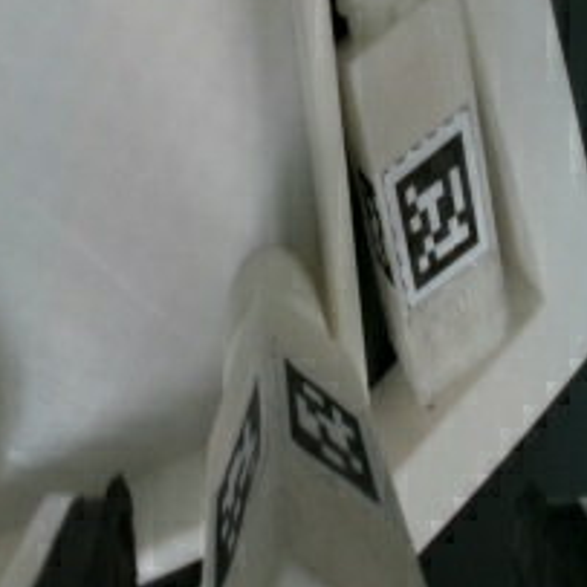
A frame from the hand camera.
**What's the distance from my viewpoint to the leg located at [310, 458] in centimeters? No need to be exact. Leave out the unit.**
9

